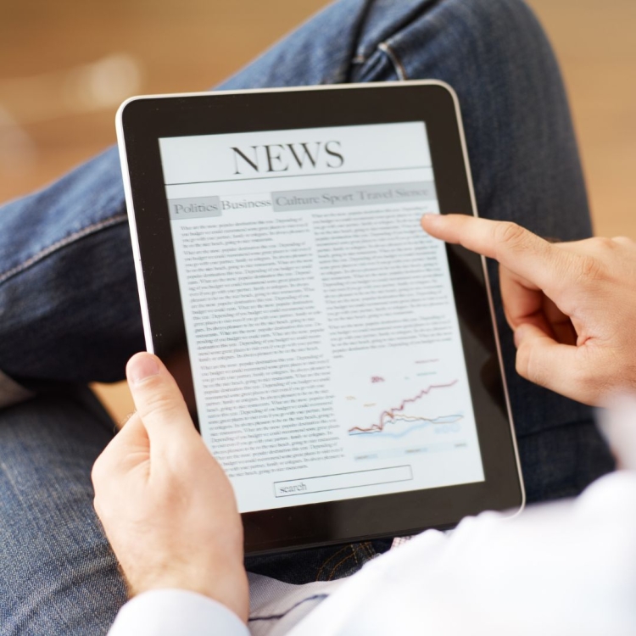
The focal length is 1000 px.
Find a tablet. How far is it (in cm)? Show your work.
Pixel: (320, 305)
Edges: (236, 92), (415, 529)
Span in pixels = √((415 - 236)² + (529 - 92)²) = 472 px
Real span ≈ 24.2 cm
Depth = focal length · real span / span in pixels = 1000 · 24.2 / 472 = 51.3 cm
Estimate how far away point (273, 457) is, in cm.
49.6
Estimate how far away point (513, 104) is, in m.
0.587
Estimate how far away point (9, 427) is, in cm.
58.6
